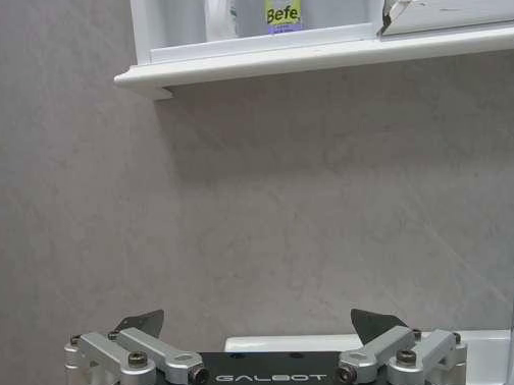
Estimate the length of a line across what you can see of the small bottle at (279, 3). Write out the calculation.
Actual size ~ 4.2 cm
Edge pixels: (264, 4), (299, 3)
Size in the image = sqrt((299 - 264)**2 + (4 - 3)**2) = 35 px
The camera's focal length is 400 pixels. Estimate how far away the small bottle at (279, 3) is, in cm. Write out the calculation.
Depth = focal length * actual size / size in the image = 400 * 4.2 / 35 = 48.0 cm
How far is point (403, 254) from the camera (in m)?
0.565
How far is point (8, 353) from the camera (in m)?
0.683
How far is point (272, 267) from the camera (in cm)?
59.4
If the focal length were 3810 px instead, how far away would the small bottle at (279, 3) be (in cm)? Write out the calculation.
Depth = focal length * actual size / size in the image = 3810 * 4.2 / 35 = 457.2 cm
